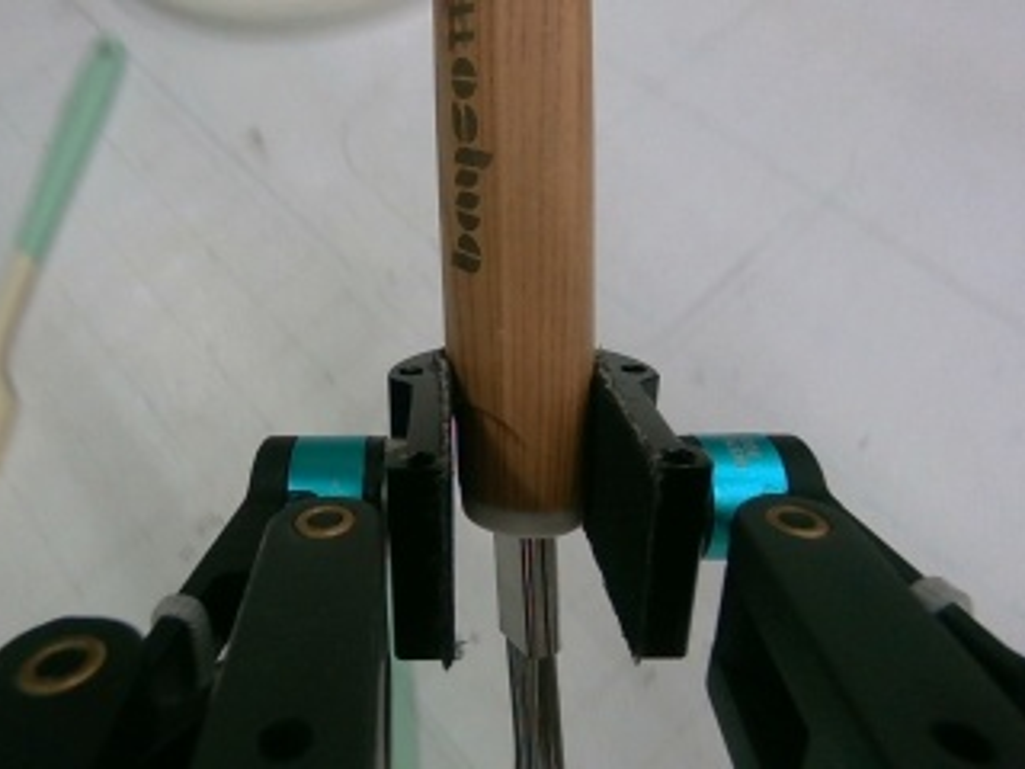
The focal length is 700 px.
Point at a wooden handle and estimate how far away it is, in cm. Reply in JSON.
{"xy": [514, 43], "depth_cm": 8.4}
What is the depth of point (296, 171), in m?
0.251
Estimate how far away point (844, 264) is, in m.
0.210
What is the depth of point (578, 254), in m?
0.092
